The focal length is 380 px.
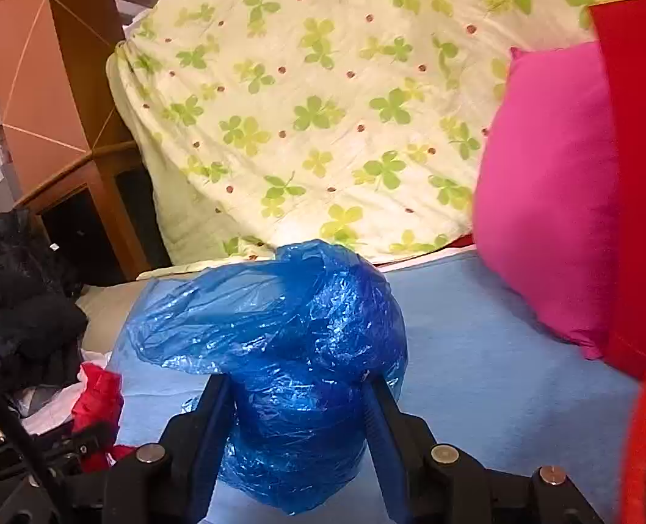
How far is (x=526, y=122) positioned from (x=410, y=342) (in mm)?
324

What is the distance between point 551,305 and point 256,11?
38.24 inches

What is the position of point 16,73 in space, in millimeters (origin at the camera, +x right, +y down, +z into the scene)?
(-952, -628, 778)

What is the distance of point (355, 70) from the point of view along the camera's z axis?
0.853 meters

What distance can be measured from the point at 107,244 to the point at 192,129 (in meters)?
0.411

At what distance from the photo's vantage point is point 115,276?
0.991 m

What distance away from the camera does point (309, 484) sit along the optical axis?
0.108 m

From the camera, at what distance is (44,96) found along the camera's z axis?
0.801 metres

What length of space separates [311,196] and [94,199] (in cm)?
60.7

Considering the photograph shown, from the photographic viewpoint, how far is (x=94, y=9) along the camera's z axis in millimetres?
882

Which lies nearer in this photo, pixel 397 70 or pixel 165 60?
pixel 397 70

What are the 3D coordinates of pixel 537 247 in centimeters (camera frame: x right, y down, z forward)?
(24.3, -1.9, 37.6)

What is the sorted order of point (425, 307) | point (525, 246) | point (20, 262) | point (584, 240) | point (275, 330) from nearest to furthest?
1. point (275, 330)
2. point (584, 240)
3. point (525, 246)
4. point (425, 307)
5. point (20, 262)

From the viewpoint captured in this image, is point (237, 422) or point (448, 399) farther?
point (448, 399)

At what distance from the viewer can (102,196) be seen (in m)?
0.895

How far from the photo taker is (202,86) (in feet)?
3.022

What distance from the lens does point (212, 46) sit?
89.3 cm

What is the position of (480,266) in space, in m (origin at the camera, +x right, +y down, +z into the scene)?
(0.264, 0.006, 0.589)

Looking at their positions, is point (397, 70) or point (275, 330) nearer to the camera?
point (275, 330)

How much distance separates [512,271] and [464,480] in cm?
43.7

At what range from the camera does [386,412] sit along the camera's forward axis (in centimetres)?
9.3

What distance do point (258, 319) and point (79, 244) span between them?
1.142 meters

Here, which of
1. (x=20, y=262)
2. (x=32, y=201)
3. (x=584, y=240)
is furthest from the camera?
(x=32, y=201)
